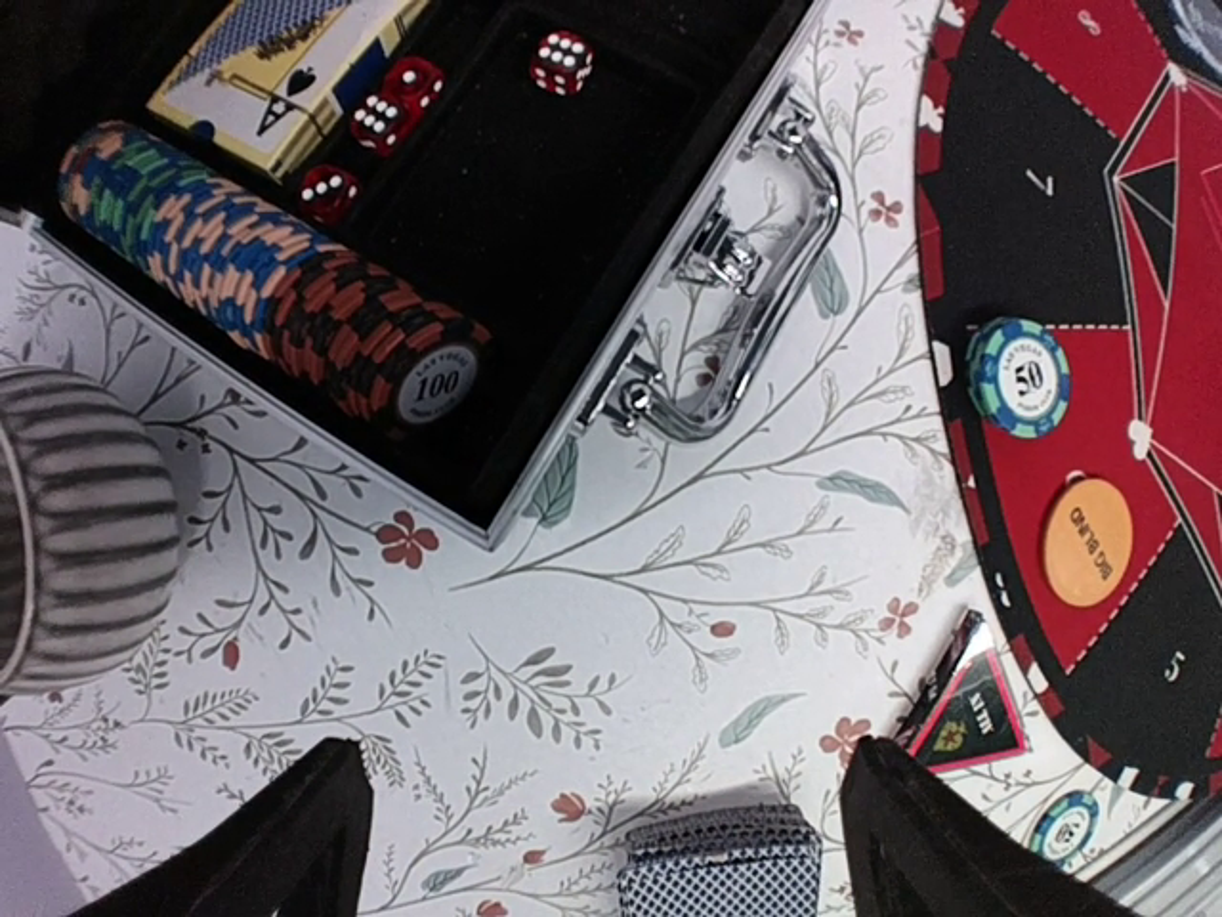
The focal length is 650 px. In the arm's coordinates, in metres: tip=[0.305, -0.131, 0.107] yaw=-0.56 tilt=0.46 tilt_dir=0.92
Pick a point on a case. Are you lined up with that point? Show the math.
Case: pixel (527, 211)
Going straight down, the gripper lands at: (592, 622)
Offset right in the image ≈ -0.020 m
Offset up in the image ≈ 0.127 m
Image right, in the arm's axes = (cos(yaw), sin(yaw)) = (cos(-0.56), sin(-0.56)) = (0.847, -0.531)
Image up, in the arm's axes = (-sin(yaw), cos(yaw)) = (0.531, 0.847)
Move = offset right × image right + offset up × image up = -0.020 × (0.847, -0.531) + 0.127 × (0.531, 0.847) = (0.050, 0.118) m
Target = tip + move = (0.305, -0.131) + (0.050, 0.118) = (0.355, -0.013) m
Distance to move = √(0.050² + 0.118²) = 0.128 m
Lined up (within 0.02 m)? 0.128 ≥ 0.02, so no
